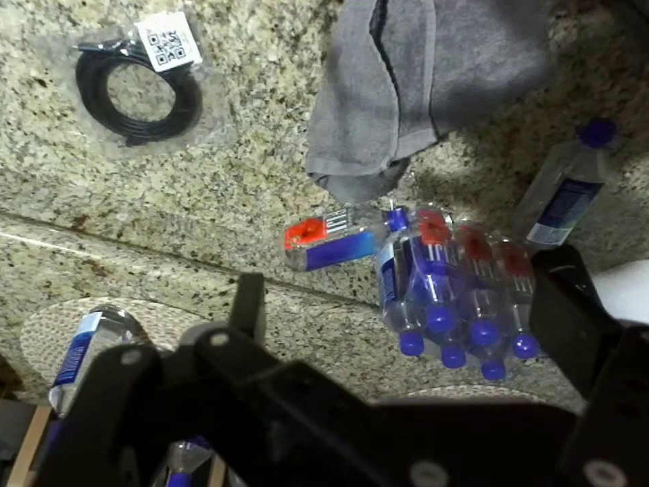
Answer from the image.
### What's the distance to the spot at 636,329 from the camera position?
Looks like 12.4cm.

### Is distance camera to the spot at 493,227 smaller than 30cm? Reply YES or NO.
NO.

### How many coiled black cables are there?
There is one coiled black cable.

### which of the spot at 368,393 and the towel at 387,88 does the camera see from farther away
the spot at 368,393

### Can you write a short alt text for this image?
Clear plastic bottles with blue caps, a gray cloth and a bagged black cable lie on a speckled stone counter, with dark gripper parts in the foreground.

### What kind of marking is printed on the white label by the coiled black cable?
The label has a black square code, like a QR code, printed on it.

